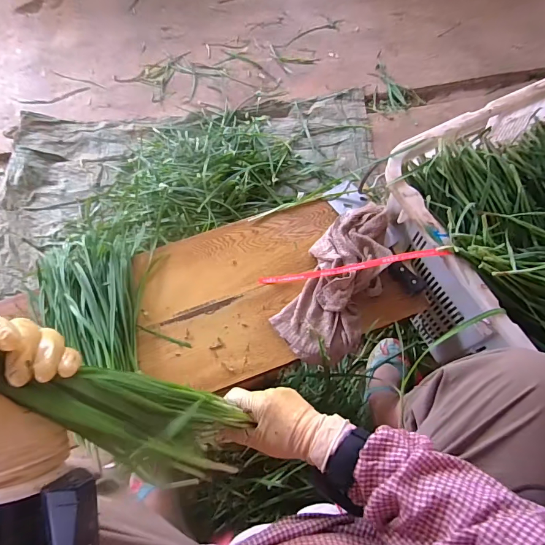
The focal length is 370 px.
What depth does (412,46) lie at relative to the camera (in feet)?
4.559

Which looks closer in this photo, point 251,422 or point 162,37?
point 251,422

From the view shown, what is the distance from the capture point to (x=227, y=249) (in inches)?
28.88

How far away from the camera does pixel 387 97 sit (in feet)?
4.151

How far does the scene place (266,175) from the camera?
1068mm

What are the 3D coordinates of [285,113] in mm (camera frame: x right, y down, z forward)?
(46, -498, 1219)

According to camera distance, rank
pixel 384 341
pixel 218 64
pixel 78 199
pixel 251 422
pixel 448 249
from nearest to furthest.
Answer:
1. pixel 251 422
2. pixel 448 249
3. pixel 384 341
4. pixel 78 199
5. pixel 218 64

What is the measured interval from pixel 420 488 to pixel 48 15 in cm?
184.3

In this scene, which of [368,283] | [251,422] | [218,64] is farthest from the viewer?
[218,64]

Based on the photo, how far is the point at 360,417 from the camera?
0.757 m

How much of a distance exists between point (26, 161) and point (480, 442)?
4.220ft

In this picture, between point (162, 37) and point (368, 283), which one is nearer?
point (368, 283)

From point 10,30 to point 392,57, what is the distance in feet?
4.438

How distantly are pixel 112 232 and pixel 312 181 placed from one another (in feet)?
1.908

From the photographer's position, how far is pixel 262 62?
133.2cm

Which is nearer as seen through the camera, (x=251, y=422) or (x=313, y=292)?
(x=251, y=422)

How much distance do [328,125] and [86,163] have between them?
73.7 centimetres

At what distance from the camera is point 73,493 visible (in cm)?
27.0

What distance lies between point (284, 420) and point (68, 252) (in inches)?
21.79

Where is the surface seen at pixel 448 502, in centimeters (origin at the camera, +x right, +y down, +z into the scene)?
(16.3, 21.4, 33.0)

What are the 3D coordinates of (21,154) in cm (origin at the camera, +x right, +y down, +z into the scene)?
(-72.3, -33.6, 112.5)

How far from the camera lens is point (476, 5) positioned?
150.1 centimetres

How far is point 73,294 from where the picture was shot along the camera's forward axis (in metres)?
0.678
